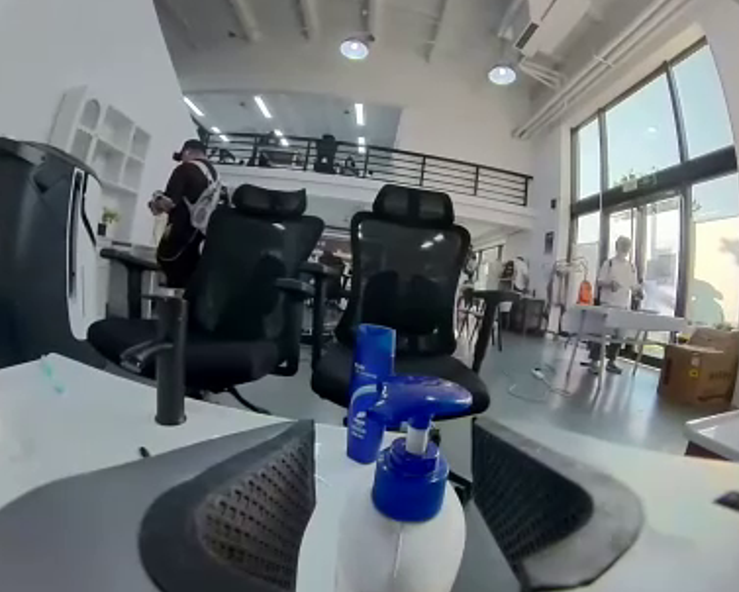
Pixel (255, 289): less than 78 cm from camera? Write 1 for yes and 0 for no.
0
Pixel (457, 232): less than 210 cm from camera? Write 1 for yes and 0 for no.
1
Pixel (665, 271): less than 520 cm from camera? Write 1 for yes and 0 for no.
1
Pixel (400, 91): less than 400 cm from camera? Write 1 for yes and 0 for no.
0
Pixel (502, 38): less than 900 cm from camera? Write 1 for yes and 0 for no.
1
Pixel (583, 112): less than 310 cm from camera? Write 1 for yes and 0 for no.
0
